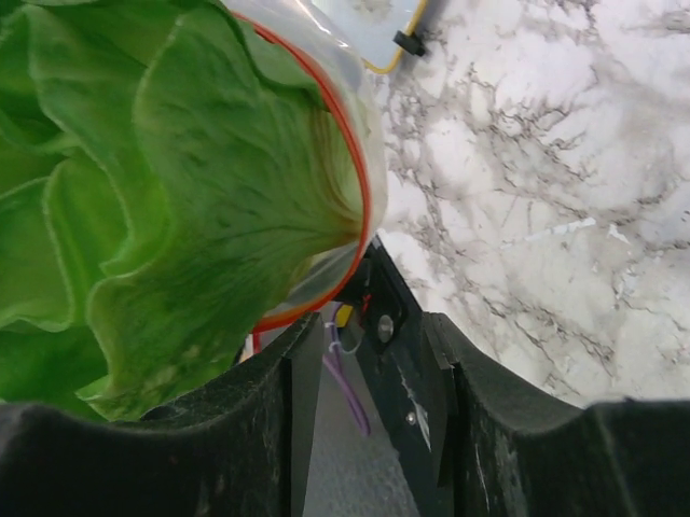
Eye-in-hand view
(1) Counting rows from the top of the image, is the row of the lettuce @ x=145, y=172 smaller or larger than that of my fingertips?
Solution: smaller
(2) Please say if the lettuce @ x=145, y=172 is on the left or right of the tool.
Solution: left
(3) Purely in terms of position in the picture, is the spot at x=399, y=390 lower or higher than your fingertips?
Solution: lower
